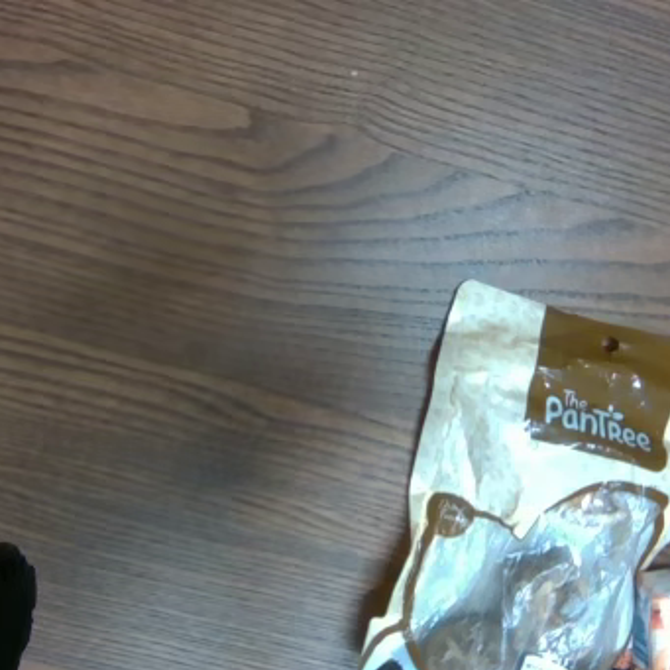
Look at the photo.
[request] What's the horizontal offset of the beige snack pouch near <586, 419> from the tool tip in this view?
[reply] Right 10.4 cm.
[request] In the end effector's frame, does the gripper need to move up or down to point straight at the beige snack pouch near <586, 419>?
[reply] Down.
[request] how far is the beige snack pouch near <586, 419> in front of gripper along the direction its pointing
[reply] 17.7 cm.
